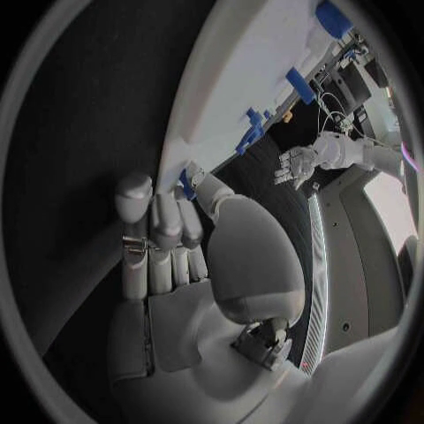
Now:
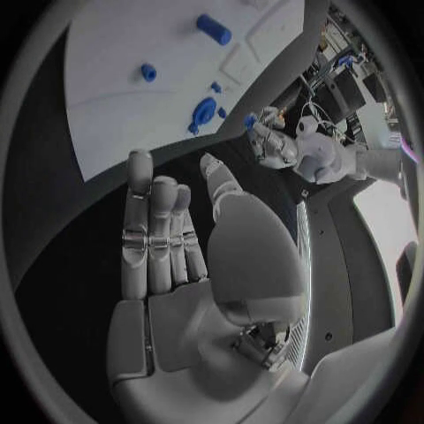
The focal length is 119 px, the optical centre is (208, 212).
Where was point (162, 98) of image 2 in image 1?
[226, 138]
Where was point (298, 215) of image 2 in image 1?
[310, 208]
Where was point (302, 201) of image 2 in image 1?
[314, 194]
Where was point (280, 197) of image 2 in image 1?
[293, 192]
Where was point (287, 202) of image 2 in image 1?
[299, 196]
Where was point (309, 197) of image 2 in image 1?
[321, 190]
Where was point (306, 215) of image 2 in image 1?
[319, 208]
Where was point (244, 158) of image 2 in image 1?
[256, 157]
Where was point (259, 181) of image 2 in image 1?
[272, 178]
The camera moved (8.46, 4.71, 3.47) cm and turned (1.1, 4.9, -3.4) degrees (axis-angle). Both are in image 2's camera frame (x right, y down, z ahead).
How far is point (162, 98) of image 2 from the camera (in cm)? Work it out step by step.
Same point in image 1: (226, 138)
Lens distortion: too large to triangulate
Depth ≈ 13.5 cm
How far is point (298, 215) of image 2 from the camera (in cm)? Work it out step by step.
Same point in image 1: (310, 208)
Lens distortion: too large to triangulate
Depth ≈ 223.7 cm
